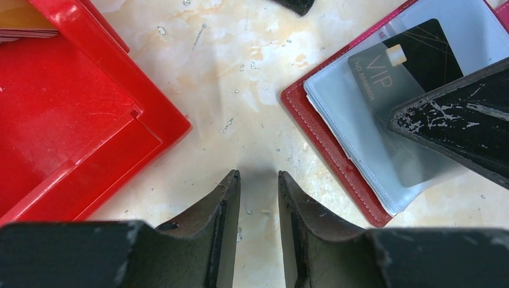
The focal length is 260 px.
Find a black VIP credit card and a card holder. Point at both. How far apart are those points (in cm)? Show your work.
Black VIP credit card: pixel (407, 66), depth ≈ 15.2 cm
Card holder: pixel (308, 118), depth ≈ 16.0 cm
Gap across the image ≈ 6.5 cm
Depth gap = 16.0 - 15.2 = 0.8 cm
Total distance = √(gap across the image² + depth gap²) = √(6.5² + 0.8²) = 6.5 cm
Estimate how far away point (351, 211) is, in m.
0.162
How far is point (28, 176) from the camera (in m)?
0.139
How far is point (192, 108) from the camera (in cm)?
15.4
